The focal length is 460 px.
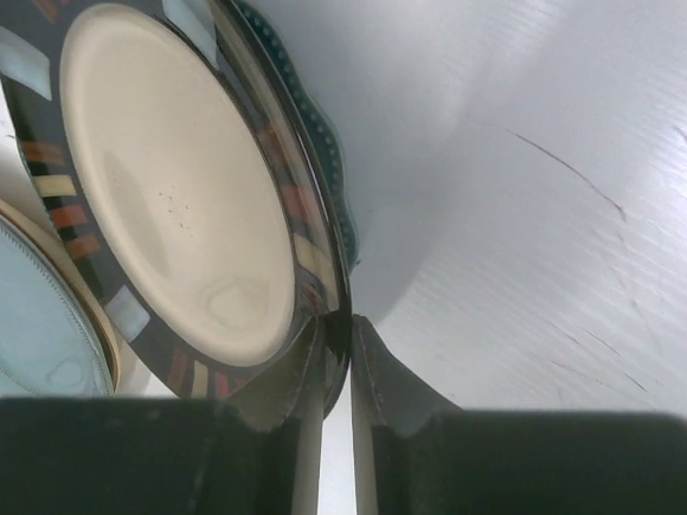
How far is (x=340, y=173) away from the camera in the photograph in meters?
0.191

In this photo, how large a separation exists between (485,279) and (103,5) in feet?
0.594

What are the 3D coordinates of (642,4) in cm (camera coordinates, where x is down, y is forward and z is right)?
(-7.1, 13.1, 8.4)

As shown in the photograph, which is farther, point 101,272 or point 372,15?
point 101,272

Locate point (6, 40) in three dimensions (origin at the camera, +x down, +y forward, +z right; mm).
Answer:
(-92, 197, -144)

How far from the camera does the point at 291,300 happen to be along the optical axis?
0.598 feet

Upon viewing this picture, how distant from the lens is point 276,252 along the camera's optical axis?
0.183m

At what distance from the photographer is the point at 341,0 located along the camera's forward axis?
0.543 feet

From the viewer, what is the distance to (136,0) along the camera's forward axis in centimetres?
16.5

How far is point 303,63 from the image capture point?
0.182 meters

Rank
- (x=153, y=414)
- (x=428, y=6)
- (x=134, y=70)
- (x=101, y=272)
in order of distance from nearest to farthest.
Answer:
(x=153, y=414), (x=428, y=6), (x=134, y=70), (x=101, y=272)

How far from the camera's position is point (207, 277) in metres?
0.217

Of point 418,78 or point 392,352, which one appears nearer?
point 418,78

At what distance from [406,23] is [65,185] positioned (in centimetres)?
18.0

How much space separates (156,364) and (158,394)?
0.398 feet

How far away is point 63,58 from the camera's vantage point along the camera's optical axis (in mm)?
194

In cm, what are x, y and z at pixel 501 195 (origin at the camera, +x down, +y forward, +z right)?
(-2.3, 17.2, 5.9)

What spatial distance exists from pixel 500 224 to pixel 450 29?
7.1cm

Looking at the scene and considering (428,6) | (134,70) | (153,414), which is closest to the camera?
(153,414)

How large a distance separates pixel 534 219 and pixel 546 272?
22 mm

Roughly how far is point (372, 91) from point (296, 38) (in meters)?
0.036

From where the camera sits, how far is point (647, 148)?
0.145 m

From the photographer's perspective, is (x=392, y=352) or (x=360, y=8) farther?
(x=392, y=352)
